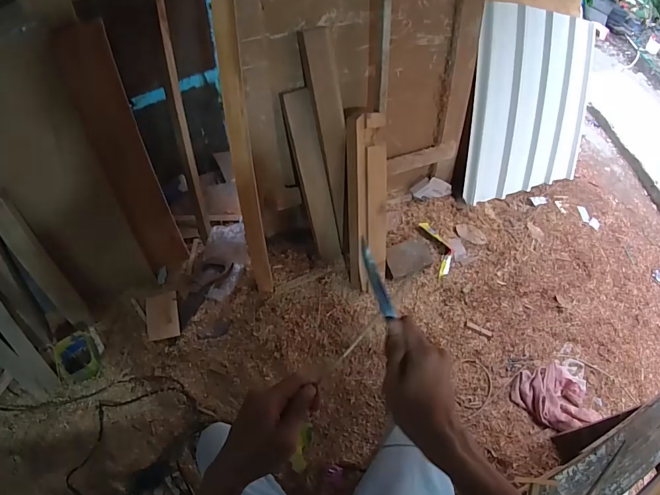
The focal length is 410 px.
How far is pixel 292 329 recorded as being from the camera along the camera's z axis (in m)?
1.21

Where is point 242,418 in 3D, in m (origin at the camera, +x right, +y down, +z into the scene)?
(-0.077, 0.149, 0.328)

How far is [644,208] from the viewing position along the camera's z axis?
1.74 metres

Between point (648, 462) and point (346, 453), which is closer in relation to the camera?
point (648, 462)

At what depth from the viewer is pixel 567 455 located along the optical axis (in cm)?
89.4

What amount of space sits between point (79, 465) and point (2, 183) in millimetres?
812

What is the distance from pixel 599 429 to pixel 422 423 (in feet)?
2.52

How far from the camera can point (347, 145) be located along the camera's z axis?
3.730 ft

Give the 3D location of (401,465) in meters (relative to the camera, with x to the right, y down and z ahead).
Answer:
(0.112, 0.336, 0.560)

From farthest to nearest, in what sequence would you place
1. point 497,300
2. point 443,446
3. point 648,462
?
point 497,300
point 648,462
point 443,446

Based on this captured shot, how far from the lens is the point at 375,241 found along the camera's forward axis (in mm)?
1238

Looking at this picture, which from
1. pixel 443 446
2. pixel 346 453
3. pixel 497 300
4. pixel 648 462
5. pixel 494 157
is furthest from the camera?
pixel 494 157

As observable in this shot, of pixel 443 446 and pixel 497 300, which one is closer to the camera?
pixel 443 446

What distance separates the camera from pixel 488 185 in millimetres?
1579

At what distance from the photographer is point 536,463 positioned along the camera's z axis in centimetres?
97.8

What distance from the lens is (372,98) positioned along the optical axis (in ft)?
3.83

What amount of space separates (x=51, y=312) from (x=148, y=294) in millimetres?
346

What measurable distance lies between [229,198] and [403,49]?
0.81 m

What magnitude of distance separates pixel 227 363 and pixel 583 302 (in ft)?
4.34

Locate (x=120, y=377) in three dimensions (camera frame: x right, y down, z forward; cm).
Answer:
(-62.3, 37.3, 104.5)

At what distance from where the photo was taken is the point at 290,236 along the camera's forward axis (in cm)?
140.6

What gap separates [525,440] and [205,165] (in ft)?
5.06
